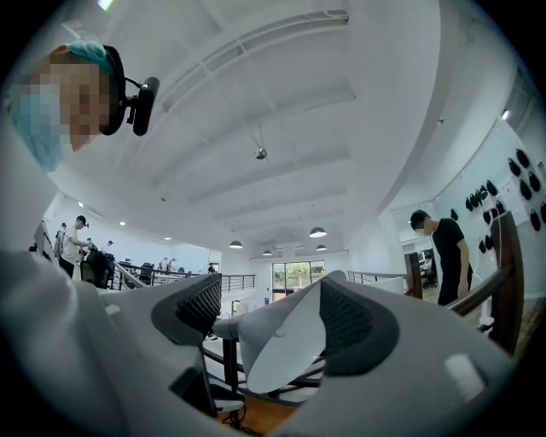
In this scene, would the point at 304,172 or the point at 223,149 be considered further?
the point at 304,172

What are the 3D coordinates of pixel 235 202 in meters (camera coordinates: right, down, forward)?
(-1.244, -0.457, 4.487)

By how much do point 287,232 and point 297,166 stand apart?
12.070 feet

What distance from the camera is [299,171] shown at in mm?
3225

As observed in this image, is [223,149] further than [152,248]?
No

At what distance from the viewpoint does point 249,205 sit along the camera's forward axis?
4652 mm

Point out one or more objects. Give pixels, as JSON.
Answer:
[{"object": "cone-shaped shade", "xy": [276, 341]}]

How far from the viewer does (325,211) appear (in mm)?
4768

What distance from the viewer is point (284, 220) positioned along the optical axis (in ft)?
17.66

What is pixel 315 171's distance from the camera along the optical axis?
10.476ft

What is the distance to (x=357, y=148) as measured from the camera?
2.27m

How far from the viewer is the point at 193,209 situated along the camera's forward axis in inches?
181.34

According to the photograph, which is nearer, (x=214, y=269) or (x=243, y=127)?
(x=243, y=127)

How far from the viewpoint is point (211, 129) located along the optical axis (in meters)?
2.08

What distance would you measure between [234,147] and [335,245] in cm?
658.4

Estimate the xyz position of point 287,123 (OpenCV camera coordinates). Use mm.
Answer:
(320, -1715, 2083)

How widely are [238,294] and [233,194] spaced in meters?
5.64

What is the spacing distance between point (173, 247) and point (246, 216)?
16.039 feet
